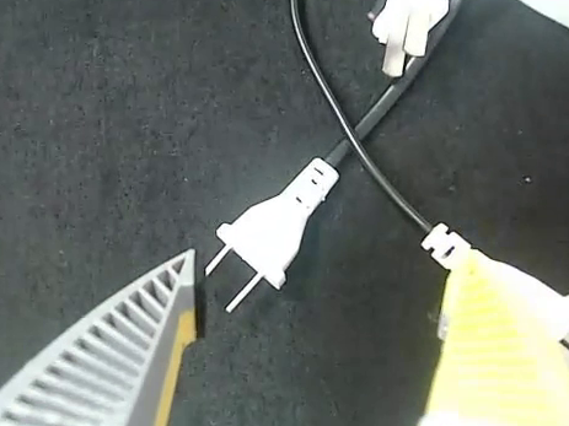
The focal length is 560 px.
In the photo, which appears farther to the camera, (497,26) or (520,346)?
(497,26)

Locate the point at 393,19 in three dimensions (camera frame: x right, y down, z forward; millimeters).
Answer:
(33, -58, 168)

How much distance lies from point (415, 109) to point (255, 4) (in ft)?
0.210

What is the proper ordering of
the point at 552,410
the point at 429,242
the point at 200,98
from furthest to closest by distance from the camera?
the point at 200,98 > the point at 429,242 > the point at 552,410

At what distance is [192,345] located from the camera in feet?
0.567

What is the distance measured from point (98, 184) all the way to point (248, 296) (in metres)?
0.062

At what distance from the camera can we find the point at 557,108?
0.173 m

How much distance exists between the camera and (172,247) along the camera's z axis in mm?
177

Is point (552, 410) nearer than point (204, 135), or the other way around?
point (552, 410)

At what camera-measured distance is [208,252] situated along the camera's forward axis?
0.578 feet

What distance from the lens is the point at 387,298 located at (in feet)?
0.559

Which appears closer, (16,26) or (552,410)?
(552,410)

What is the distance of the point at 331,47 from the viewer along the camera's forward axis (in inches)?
7.14

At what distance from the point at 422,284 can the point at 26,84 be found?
14.8 cm

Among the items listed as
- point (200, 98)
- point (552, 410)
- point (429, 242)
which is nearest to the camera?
point (552, 410)

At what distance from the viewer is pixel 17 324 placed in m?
0.178

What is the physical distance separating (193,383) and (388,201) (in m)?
0.081

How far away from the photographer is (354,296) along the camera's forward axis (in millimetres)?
171

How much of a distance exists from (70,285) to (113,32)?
0.088 meters

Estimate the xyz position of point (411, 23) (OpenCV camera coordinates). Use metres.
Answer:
(0.037, -0.055, 0.163)

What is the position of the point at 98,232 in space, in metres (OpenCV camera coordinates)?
(-0.061, 0.007, 0.180)

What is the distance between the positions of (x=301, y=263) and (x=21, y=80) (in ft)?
0.387

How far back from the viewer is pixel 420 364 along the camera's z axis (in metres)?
0.167
